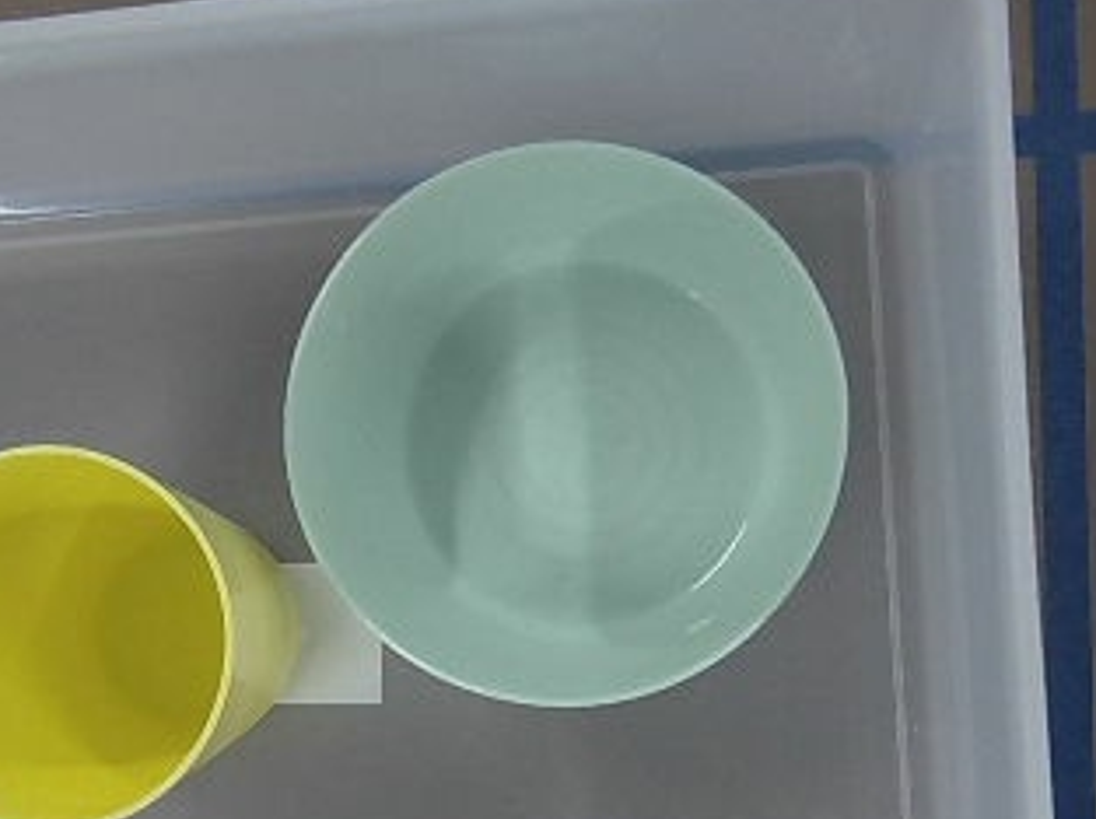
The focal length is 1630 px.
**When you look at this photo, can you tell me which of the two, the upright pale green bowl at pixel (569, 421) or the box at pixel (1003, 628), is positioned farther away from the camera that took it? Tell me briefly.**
The upright pale green bowl.

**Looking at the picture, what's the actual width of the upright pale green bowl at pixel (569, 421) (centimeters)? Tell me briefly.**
Just about 12.0 centimeters.

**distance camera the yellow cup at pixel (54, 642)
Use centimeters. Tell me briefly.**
Its depth is about 38.1 centimeters.

